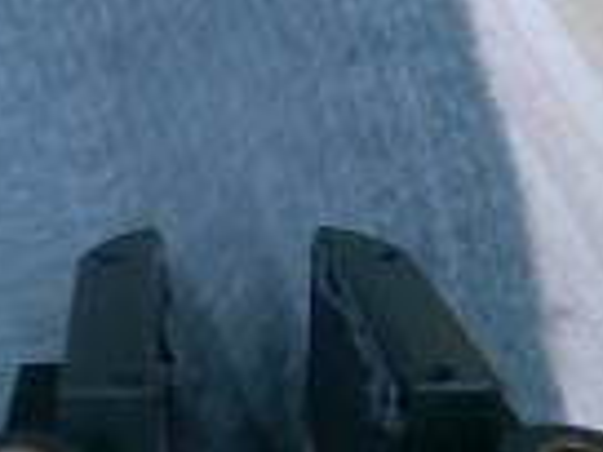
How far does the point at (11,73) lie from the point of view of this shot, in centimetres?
13.0 centimetres

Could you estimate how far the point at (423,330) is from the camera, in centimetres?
8.1 centimetres

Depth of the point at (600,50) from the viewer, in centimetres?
15.0 centimetres

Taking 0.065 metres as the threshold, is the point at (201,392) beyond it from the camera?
yes

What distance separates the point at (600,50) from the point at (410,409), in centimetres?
9.3 centimetres

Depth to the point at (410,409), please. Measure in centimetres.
7.3 centimetres

